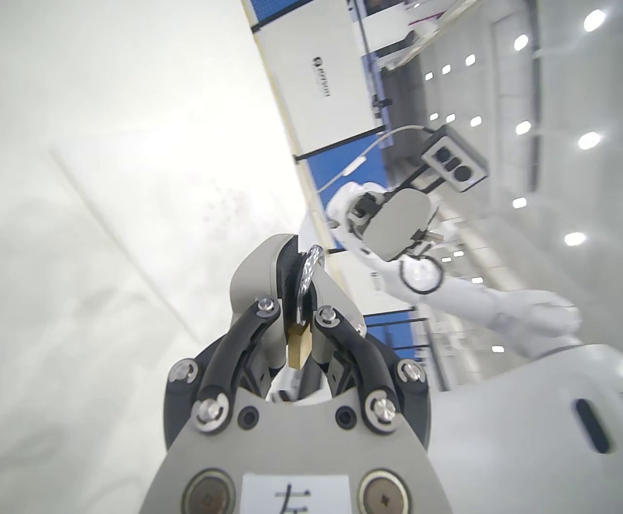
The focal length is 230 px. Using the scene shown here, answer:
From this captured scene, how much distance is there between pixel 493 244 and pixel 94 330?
18.730 ft

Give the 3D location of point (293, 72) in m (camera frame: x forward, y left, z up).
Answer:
(2.382, 0.096, 1.952)

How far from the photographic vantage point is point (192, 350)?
23.2 cm

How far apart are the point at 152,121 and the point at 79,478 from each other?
0.967ft

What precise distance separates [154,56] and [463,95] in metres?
5.87

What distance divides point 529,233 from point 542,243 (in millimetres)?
293

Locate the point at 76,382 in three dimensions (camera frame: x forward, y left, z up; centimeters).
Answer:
(13.7, 14.4, -8.0)

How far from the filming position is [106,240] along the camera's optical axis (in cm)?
17.1

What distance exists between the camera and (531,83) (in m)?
2.76

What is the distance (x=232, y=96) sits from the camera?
15.58 inches

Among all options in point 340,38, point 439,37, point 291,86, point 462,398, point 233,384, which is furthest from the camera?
point 439,37

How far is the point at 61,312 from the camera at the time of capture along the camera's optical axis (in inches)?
5.39

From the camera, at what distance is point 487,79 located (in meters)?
3.50

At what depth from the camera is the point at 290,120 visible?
265.2 cm

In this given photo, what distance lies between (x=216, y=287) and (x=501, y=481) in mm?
439

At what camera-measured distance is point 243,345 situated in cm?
7.6

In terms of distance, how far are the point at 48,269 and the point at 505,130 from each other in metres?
5.24

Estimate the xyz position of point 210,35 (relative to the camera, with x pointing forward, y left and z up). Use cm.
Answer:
(35.1, 14.8, 35.8)

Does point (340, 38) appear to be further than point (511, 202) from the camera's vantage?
No

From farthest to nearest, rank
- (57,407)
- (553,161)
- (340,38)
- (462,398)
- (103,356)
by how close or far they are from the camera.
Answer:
(553,161) → (340,38) → (462,398) → (103,356) → (57,407)

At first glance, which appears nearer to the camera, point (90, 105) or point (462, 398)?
point (90, 105)

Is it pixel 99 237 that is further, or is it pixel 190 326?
pixel 190 326

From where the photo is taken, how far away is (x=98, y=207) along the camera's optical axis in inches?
6.61
